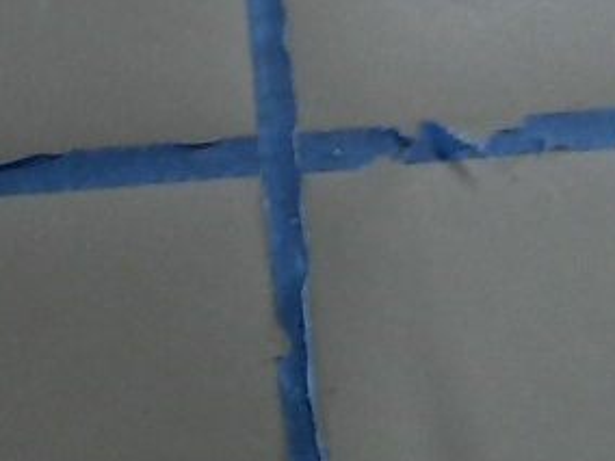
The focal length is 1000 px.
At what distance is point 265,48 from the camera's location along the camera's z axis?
241 millimetres

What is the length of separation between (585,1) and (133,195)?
11.8 centimetres

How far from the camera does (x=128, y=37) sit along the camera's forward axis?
0.24 m

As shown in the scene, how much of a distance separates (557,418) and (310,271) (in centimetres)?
6.6

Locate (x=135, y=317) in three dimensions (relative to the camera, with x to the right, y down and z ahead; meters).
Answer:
(-0.040, 0.020, 0.233)

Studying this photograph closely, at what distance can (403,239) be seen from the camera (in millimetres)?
238

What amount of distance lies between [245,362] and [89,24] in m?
0.09

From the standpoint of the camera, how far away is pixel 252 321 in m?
0.23

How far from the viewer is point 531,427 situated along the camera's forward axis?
0.23 metres

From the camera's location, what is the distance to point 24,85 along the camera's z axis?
9.35 inches

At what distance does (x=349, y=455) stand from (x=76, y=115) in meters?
0.10

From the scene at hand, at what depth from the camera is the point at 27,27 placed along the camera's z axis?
0.784ft

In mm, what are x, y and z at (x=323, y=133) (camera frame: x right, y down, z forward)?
(4, -23, 240)

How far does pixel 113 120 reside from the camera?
23.8cm

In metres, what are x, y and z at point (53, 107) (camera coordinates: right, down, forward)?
(-0.061, -0.030, 0.237)

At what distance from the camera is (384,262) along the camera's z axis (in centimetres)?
23.7
